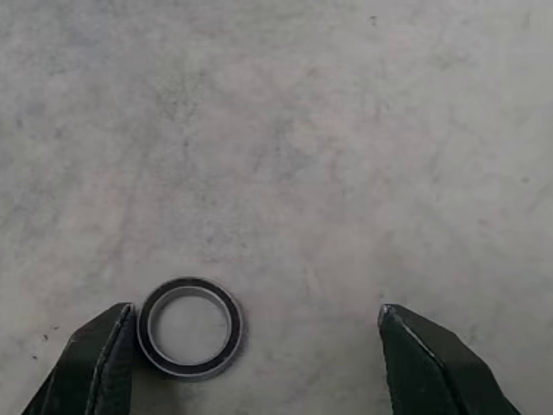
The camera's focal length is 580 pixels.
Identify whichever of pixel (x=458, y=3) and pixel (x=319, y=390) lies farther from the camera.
pixel (x=458, y=3)
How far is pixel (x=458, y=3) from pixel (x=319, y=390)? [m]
0.113
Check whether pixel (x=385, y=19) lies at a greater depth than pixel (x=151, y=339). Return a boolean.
true
